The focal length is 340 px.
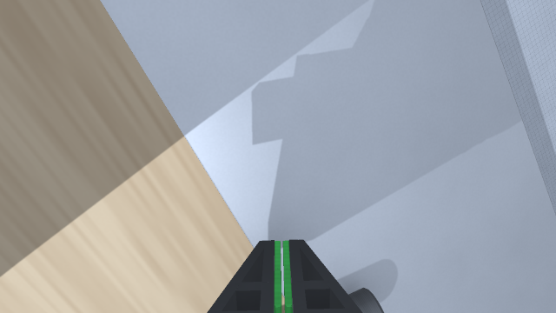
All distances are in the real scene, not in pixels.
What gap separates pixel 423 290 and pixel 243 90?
4.37 inches

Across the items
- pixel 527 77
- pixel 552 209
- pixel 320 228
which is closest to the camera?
pixel 320 228

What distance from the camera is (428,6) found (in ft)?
0.360

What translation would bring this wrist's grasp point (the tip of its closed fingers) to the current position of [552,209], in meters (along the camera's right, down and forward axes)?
(0.119, -0.009, 0.037)

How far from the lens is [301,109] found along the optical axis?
0.354 ft

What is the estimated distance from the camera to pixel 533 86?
1.021 meters

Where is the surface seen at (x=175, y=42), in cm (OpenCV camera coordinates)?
(-2.8, -3.1, 9.4)

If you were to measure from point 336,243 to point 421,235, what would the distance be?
0.036 metres

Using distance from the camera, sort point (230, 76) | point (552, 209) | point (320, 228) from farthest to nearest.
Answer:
point (552, 209) → point (320, 228) → point (230, 76)

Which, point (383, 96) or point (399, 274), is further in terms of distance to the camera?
point (399, 274)

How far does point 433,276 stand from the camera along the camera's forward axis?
0.141 metres

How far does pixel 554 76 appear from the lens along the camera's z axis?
3.382ft

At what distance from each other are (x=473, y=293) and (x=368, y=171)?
0.271 ft

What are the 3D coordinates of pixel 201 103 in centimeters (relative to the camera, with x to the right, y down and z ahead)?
(-2.2, -1.6, 10.0)

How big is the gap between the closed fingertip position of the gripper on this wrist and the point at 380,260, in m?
0.044

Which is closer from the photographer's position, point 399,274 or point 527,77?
point 399,274

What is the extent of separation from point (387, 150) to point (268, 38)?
5.6cm

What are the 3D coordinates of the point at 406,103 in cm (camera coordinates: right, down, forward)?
(4.4, -1.8, 11.7)

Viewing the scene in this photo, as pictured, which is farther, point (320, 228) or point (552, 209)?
point (552, 209)

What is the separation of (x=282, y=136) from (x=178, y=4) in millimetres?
48

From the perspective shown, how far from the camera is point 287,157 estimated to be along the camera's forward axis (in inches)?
4.38

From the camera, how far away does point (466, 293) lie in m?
0.149

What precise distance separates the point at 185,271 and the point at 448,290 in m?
0.110

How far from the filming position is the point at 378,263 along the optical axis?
132mm

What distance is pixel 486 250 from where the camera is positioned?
0.145 metres
